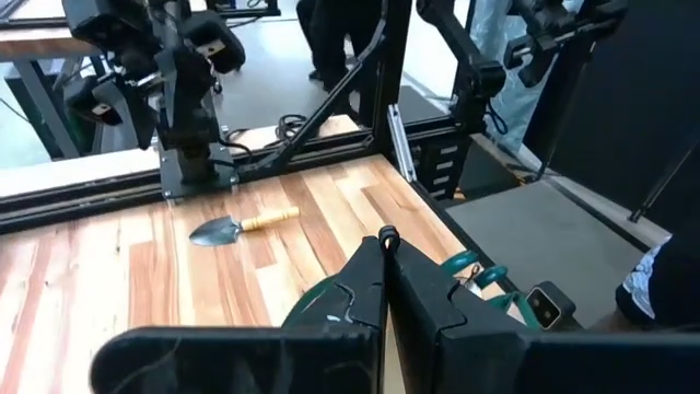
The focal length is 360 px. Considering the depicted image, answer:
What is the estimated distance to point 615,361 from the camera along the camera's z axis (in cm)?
3.5

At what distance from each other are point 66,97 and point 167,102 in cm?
12.0

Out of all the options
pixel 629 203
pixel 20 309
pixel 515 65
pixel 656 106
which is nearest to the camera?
pixel 20 309

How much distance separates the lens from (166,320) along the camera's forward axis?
44.4 cm

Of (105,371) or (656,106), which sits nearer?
(105,371)

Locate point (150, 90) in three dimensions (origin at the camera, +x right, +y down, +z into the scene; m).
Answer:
(-0.219, -0.119, 0.381)

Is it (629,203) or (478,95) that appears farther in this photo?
(629,203)

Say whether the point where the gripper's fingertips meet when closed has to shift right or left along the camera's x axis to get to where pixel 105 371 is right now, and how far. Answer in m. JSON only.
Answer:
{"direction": "left", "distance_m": 0.035}

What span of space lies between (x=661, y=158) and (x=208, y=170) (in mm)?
2164

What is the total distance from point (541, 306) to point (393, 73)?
451mm

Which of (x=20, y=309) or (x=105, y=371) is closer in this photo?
(x=105, y=371)

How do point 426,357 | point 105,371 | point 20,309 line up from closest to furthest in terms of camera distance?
point 105,371, point 426,357, point 20,309

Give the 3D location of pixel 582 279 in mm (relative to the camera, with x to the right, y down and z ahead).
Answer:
(1079, 374, 1644)

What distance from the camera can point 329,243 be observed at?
0.56 metres

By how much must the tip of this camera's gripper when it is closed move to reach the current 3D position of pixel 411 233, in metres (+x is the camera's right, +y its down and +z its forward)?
(0.088, 0.037, 0.477)

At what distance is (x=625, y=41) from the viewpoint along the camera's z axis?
170.5 cm

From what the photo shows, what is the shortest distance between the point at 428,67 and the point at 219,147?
272.2 centimetres

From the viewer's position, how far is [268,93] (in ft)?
9.22

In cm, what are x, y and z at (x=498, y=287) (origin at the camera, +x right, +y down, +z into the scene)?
(21.3, 12.8, 51.6)

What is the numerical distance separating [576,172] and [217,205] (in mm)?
2257

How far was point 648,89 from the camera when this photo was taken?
1708 mm

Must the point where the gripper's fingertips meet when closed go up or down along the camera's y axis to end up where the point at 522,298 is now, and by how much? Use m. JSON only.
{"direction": "down", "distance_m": 0.070}

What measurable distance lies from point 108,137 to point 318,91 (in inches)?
61.73

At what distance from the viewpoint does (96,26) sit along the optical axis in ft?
1.07

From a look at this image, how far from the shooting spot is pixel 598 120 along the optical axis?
1947 millimetres

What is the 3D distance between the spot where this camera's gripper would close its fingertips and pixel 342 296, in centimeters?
4.2

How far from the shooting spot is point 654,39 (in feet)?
5.30
